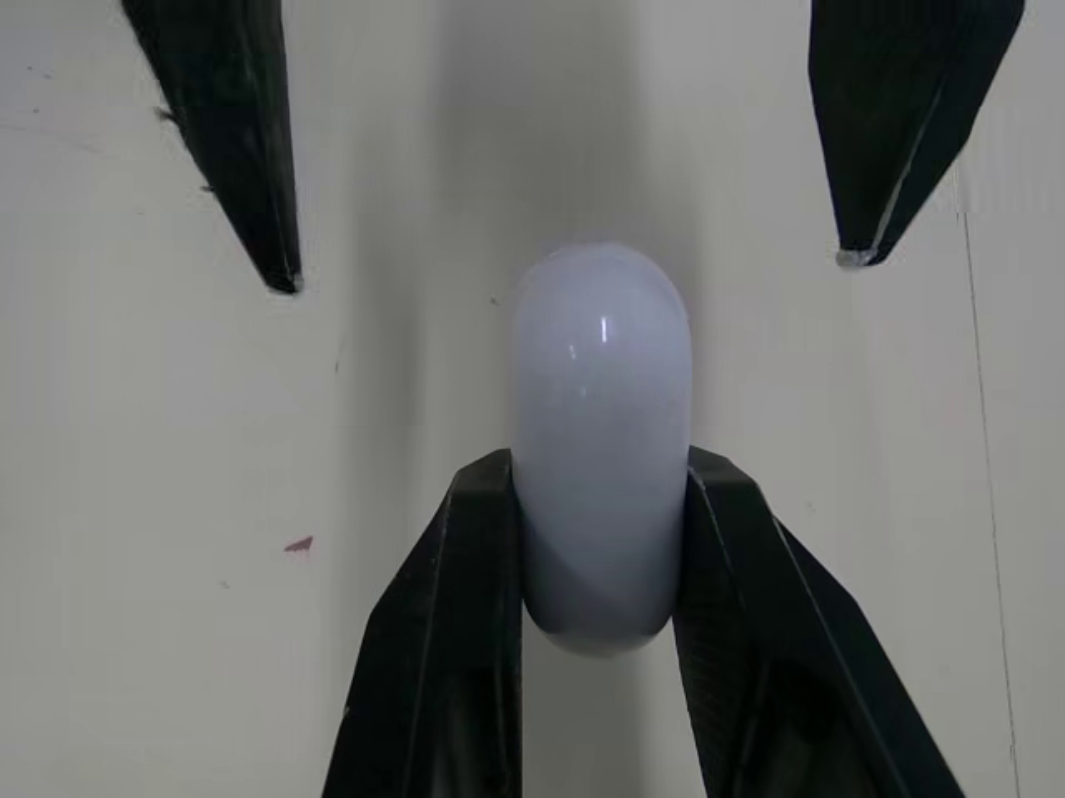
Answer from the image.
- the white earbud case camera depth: 70 mm
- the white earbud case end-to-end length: 49 mm
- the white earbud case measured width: 20 mm
